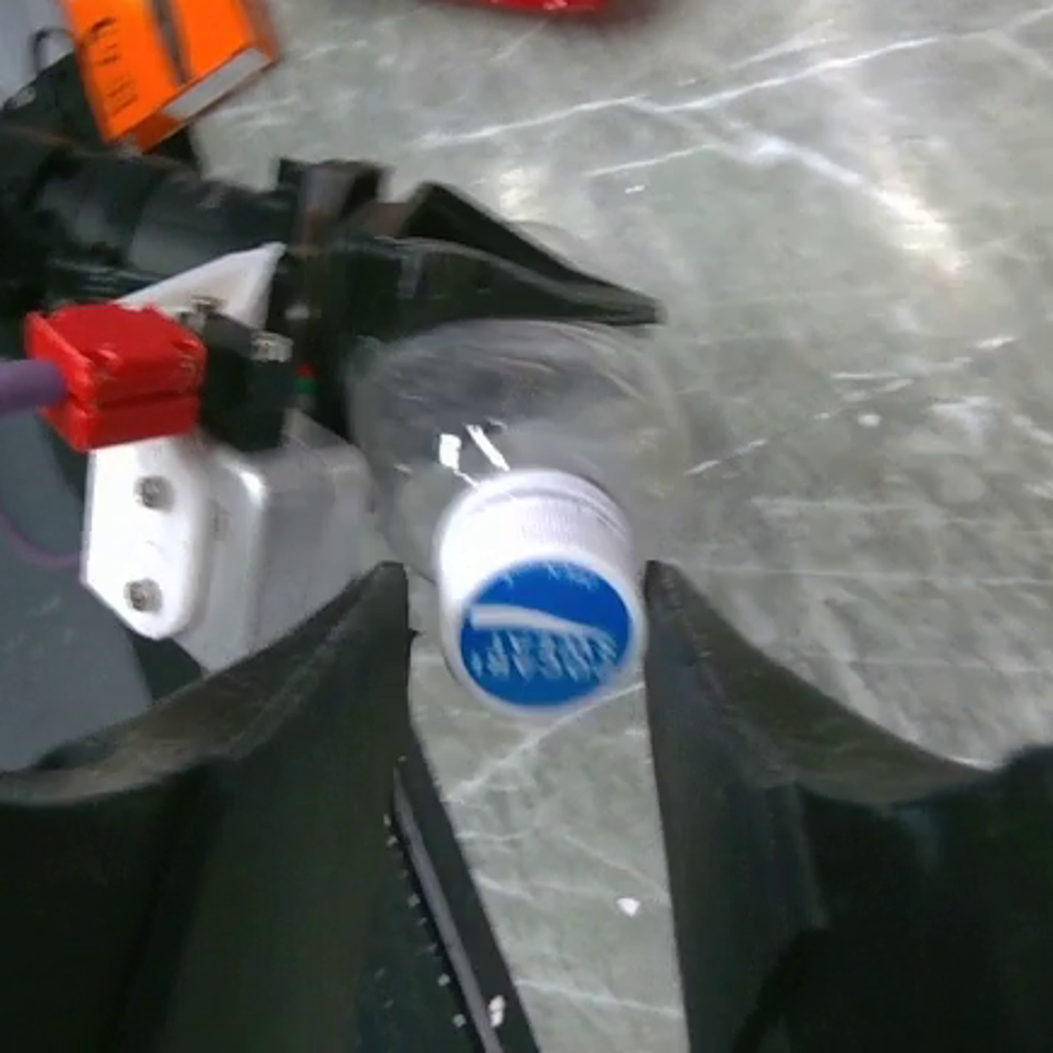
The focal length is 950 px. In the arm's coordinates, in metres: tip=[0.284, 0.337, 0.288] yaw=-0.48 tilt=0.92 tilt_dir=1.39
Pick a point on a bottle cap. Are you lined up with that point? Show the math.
Bottle cap: pixel (542, 604)
Spot straight below the gripper: (522, 585)
Gap right in the image ≈ 0.011 m
Gap up in the image ≈ 0.000 m
Image right, in the arm's axes = (cos(yaw), sin(yaw)) = (cos(-0.48), sin(-0.48)) = (0.887, -0.462)
Image up, in the arm's axes = (-sin(yaw), cos(yaw)) = (0.462, 0.887)
Move = gap right × image right + gap up × image up = 0.011 × (0.887, -0.462) + 0.000 × (0.462, 0.887) = (0.010, -0.005) m
Target = tip + move = (0.284, 0.337) + (0.010, -0.005) = (0.294, 0.332) m
Length of the move = √(0.010² + (-0.005)²) = 0.011 m
Lined up (within 0.02 m)? 0.011 < 0.02, so yes
